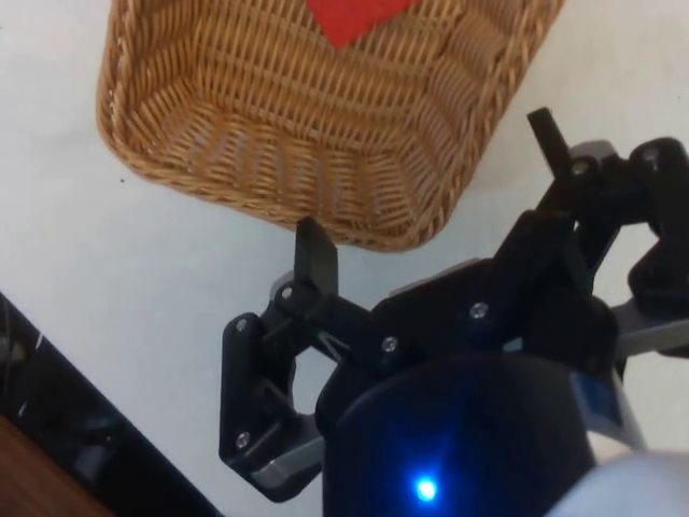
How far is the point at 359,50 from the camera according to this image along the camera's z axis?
1.129 ft

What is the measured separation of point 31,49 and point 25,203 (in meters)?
0.120

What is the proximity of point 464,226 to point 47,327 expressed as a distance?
0.357m

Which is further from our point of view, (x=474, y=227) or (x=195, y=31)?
(x=474, y=227)

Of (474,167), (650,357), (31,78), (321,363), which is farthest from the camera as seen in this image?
(321,363)

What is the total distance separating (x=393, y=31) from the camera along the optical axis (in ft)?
1.107

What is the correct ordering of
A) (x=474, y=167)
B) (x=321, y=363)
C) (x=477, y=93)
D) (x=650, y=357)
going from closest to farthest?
(x=477, y=93)
(x=474, y=167)
(x=650, y=357)
(x=321, y=363)

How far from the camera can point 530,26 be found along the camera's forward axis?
0.282m

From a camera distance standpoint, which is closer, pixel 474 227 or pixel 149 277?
pixel 474 227

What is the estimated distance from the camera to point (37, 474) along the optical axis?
1565 millimetres

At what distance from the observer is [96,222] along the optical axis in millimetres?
470

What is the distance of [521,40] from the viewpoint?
0.286 meters

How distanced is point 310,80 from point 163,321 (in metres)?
0.253

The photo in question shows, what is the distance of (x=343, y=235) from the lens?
0.368 m

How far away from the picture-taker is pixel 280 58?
357mm

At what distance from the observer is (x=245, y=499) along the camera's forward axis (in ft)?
2.207

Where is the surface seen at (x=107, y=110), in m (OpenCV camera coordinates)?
(-0.122, -0.081, 0.335)

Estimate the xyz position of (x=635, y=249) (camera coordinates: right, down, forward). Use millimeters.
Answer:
(182, -13, 415)

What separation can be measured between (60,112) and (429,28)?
238 mm

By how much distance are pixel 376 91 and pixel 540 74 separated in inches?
3.51

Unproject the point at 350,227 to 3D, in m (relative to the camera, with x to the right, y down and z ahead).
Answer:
(0.002, -0.024, 0.368)

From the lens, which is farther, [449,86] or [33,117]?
[33,117]

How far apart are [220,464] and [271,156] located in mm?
377
